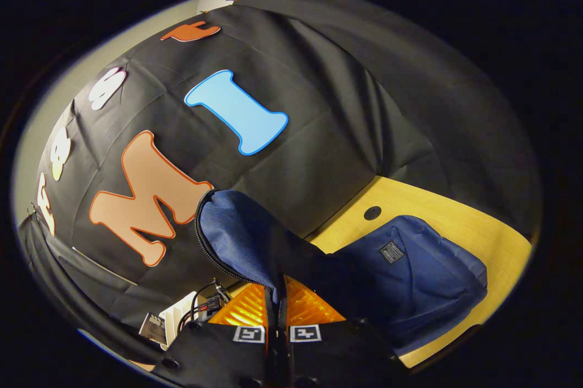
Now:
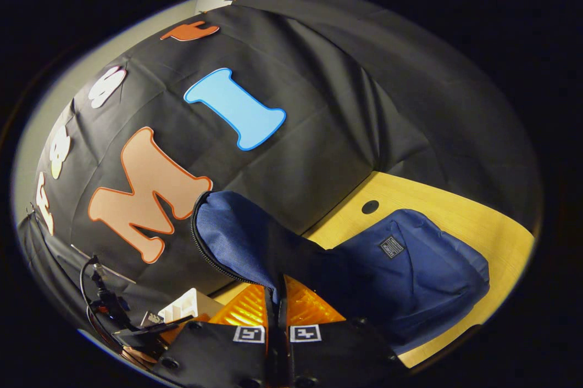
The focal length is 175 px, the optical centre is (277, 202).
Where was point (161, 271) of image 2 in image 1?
[162, 274]
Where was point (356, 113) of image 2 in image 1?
[360, 117]
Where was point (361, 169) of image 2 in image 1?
[364, 174]
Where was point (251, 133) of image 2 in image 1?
[253, 137]
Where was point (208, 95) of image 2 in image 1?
[209, 98]
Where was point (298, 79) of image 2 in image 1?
[300, 81]
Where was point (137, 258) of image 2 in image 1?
[138, 261]
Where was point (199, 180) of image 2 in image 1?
[200, 185]
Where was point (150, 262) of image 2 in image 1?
[151, 265]
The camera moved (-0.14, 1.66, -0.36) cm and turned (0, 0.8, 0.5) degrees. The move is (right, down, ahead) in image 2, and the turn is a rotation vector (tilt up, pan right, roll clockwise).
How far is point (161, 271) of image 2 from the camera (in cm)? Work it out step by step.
Match in image 1: (162, 274)
Lens distortion: too large to triangulate
Depth by eye: about 43.9 cm
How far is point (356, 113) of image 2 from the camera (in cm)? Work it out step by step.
Match in image 1: (360, 117)
Lens distortion: too large to triangulate
Depth by eye: about 44.8 cm
